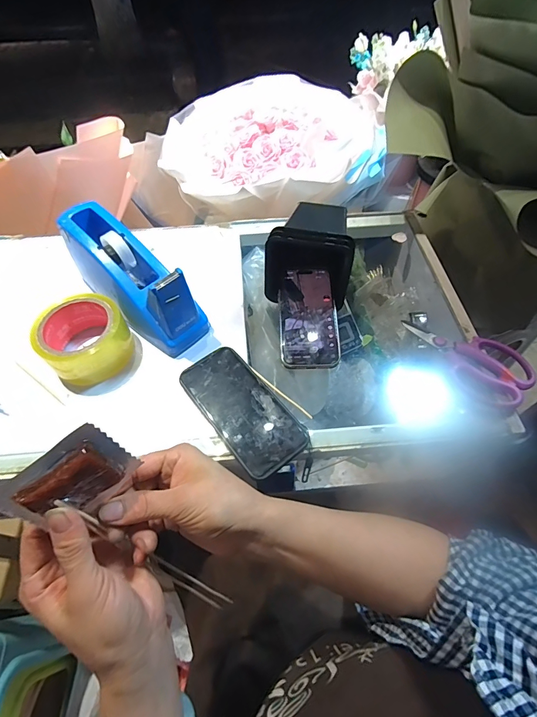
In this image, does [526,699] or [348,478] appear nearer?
[526,699]

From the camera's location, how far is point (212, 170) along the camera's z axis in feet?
2.608

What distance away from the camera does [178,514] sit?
0.247 metres

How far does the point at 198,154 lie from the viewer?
0.826m

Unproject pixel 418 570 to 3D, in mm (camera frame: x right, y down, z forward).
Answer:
(121, 171, 289)

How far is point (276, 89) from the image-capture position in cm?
92.3

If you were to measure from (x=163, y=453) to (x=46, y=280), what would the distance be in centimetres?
41.5

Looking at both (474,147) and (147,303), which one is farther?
(474,147)

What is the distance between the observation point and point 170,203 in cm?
116.5

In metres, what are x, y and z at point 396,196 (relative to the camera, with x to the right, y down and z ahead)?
(0.495, -0.626, 1.380)

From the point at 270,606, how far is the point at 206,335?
1.183 ft

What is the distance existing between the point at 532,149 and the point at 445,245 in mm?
227

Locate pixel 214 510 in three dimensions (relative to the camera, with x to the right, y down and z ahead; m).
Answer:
(-0.038, 0.106, 0.251)

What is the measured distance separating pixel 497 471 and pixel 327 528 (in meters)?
0.816

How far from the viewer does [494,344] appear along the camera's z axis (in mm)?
442

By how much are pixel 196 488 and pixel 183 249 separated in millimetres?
424

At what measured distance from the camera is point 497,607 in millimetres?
254

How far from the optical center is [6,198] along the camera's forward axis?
723 mm

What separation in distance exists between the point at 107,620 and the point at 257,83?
1150 mm

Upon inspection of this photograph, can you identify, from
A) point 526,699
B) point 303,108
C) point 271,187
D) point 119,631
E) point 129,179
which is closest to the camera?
point 526,699

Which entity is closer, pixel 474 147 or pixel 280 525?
pixel 280 525

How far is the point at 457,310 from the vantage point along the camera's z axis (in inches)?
19.04

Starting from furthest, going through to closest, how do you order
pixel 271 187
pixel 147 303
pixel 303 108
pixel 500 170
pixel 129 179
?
1. pixel 129 179
2. pixel 303 108
3. pixel 271 187
4. pixel 500 170
5. pixel 147 303
